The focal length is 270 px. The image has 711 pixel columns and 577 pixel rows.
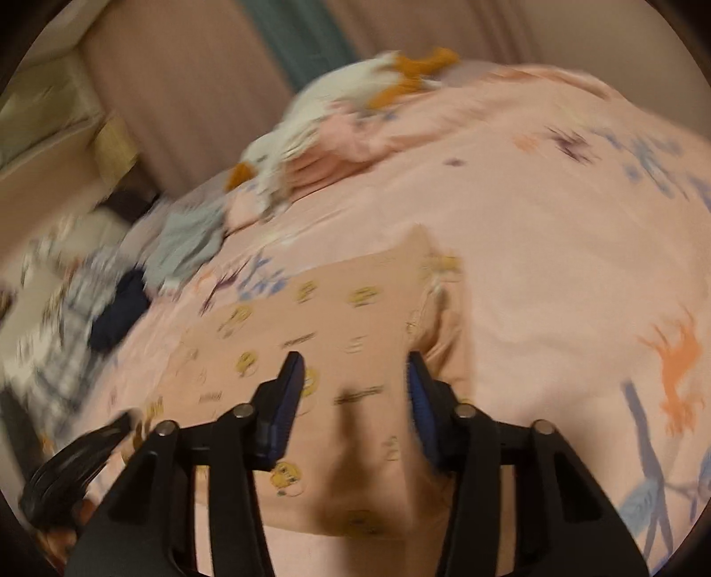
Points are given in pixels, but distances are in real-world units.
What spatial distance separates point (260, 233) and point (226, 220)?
18.0 cm

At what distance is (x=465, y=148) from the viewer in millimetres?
367

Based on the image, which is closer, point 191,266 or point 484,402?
point 484,402

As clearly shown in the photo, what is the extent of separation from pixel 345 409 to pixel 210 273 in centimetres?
44.0

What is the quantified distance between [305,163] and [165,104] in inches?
53.84

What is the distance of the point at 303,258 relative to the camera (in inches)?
13.65

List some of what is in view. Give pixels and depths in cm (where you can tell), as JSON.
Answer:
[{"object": "grey cloth", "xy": [186, 243], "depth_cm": 60.0}, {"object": "pink bedspread", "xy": [556, 248], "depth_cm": 17.0}, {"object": "dark blue cloth", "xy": [119, 310]}, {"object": "peach printed garment", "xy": [311, 337], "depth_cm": 20.7}]

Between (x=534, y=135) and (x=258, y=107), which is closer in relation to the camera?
(x=534, y=135)

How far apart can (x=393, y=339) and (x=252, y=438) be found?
115 mm

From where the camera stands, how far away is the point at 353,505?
4.10 inches

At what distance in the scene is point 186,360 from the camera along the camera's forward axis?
26.8cm

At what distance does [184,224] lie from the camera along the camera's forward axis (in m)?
0.631

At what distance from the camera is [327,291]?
240mm

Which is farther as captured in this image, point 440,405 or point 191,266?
point 191,266

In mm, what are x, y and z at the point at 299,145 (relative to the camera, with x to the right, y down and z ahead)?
(-107, -272, 455)

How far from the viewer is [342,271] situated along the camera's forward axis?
0.252 m

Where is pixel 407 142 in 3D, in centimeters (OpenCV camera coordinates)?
(10.3, -29.3, 47.8)

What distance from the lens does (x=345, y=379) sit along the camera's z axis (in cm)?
16.6
